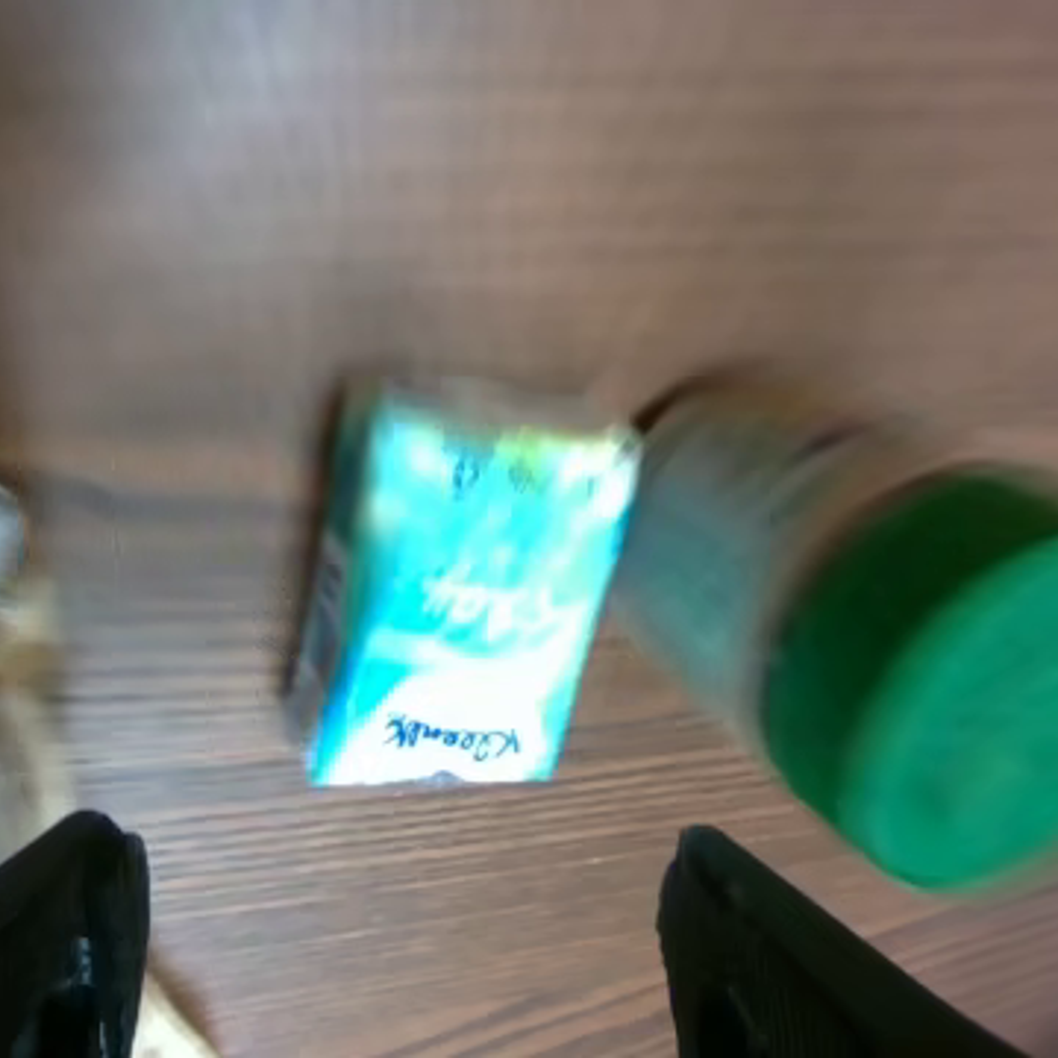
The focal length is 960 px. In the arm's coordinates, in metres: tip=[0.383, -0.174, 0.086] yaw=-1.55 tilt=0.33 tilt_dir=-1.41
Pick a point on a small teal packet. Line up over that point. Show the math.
Small teal packet: at (483, 474)
Where the gripper would land: (229, 514)
Offset right in the image ≈ 0.038 m
Offset up in the image ≈ 0.014 m
Image right, in the arm's axes = (cos(yaw), sin(yaw)) = (cos(-1.55), sin(-1.55)) = (0.021, -1.000)
Image up, in the arm's axes = (-sin(yaw), cos(yaw)) = (1.000, 0.021)
Move = offset right × image right + offset up × image up = 0.038 × (0.021, -1.000) + 0.014 × (1.000, 0.021) = (0.015, -0.038) m
Goal = tip + move = (0.383, -0.174) + (0.015, -0.038) = (0.398, -0.212) m
Length of the move = √(0.015² + (-0.038)²) = 0.041 m
Lined up already (within 0.02 m)? 0.041 ≥ 0.02, so no
